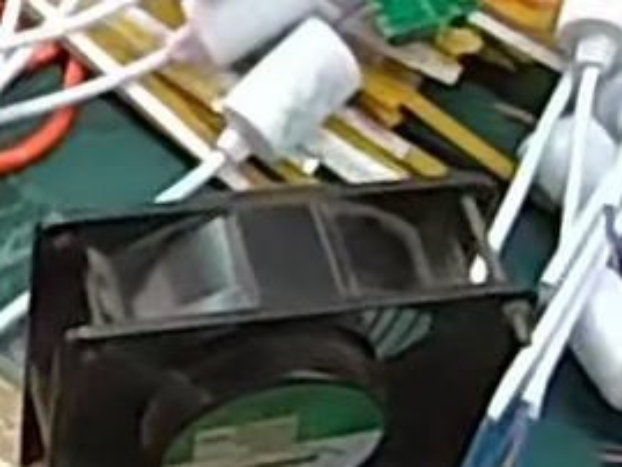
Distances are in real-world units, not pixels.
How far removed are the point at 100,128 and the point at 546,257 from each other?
162 mm

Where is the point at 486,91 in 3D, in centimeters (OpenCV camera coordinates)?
(6.5, -5.3, 60.0)

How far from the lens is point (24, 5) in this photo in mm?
562

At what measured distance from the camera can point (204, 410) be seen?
0.401 meters

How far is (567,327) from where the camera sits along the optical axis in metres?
0.500

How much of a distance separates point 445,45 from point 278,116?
7.4 cm

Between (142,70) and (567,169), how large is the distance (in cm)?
15.1

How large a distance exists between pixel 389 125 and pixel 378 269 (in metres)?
0.172

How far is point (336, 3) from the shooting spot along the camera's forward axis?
0.560 metres

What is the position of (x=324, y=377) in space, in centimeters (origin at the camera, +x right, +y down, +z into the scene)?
(0.3, 3.7, 41.1)

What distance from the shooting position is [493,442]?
48.3cm

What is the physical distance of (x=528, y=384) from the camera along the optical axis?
1.602 feet

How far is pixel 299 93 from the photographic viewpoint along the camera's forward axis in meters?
0.538

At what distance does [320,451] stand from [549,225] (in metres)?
0.138

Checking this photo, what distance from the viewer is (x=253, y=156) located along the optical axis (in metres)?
0.546

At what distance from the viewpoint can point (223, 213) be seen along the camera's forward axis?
15.48 inches

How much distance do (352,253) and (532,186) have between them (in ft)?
0.493

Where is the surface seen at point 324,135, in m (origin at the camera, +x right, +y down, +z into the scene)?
(0.005, -0.034, 0.560)
